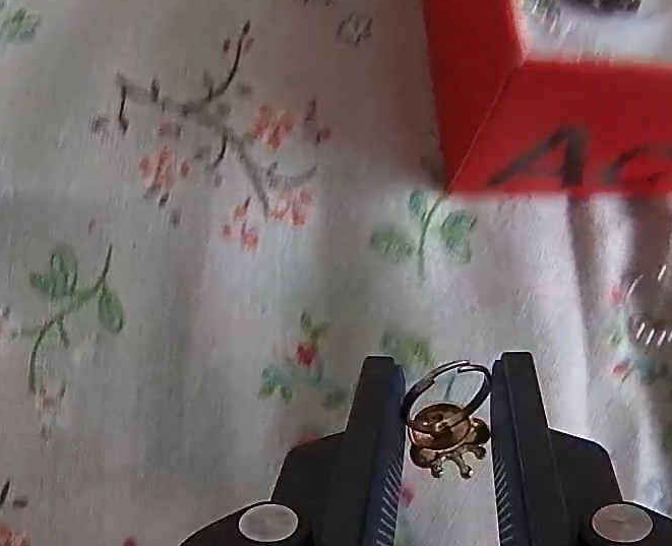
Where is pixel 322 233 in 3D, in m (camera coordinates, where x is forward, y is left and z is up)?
(0.172, 0.003, 0.009)

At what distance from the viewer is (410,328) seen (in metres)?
0.17

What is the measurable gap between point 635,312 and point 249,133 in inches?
4.17

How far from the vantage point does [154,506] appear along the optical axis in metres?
0.15

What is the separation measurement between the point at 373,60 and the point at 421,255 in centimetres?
5.6

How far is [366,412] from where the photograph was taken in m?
0.11

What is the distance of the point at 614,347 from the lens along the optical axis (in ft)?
0.57

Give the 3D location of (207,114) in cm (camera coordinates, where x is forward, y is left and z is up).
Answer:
(17.4, 3.1, 3.7)

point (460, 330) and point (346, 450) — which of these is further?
point (460, 330)

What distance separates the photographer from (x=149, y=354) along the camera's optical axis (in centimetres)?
15.7

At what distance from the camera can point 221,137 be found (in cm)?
17.3

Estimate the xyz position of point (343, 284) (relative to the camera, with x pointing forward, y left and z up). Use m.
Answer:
(0.168, -0.002, -0.003)

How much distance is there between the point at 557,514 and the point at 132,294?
107mm

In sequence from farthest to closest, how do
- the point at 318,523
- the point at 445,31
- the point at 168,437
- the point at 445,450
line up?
the point at 445,31
the point at 168,437
the point at 445,450
the point at 318,523

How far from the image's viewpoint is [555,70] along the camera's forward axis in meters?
0.13

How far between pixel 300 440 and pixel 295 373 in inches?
0.57

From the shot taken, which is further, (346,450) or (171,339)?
(171,339)

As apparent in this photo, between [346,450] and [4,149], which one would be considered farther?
[4,149]

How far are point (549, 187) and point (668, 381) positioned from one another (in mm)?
58

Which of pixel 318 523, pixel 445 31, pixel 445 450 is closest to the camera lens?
pixel 318 523

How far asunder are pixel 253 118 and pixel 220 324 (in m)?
0.05

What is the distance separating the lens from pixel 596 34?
160 mm

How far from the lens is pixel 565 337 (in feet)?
0.57
